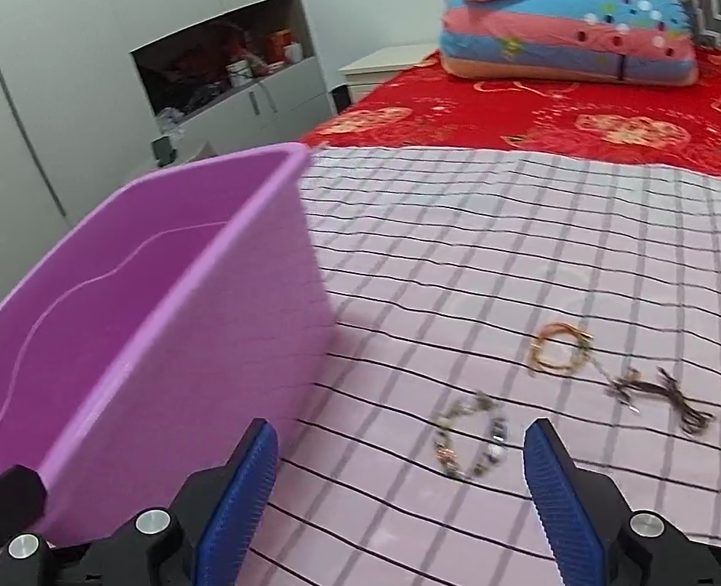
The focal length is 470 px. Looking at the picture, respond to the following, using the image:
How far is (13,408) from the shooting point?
32.8cm

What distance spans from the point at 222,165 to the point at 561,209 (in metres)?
0.407

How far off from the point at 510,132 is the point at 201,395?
0.740 metres

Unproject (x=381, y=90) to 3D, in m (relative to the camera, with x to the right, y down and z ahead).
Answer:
(0.049, -0.570, 1.238)

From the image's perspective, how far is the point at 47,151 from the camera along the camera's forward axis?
1.300m

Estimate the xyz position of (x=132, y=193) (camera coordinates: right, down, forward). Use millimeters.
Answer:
(-247, -109, 458)

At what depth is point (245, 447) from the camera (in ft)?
0.340

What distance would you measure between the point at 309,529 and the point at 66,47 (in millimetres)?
1716

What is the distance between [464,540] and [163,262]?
16.35 inches

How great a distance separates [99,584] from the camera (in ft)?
0.205

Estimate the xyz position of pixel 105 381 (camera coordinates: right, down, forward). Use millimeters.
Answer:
(-123, 40, 198)

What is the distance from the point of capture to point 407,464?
338mm

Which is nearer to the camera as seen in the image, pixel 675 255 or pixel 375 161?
pixel 675 255

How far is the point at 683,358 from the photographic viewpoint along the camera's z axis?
33.6 cm

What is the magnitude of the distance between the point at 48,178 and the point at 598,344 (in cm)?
167.1

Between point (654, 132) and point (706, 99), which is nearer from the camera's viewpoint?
point (654, 132)

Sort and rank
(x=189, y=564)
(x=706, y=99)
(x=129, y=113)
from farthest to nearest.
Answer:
(x=129, y=113), (x=706, y=99), (x=189, y=564)

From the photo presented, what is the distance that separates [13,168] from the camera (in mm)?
1211

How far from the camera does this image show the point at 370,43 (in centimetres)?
211.6

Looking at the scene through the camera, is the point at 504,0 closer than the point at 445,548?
No

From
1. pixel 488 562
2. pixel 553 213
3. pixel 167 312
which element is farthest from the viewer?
pixel 553 213

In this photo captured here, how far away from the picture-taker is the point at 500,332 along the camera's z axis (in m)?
0.419

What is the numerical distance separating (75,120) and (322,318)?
1.497 m
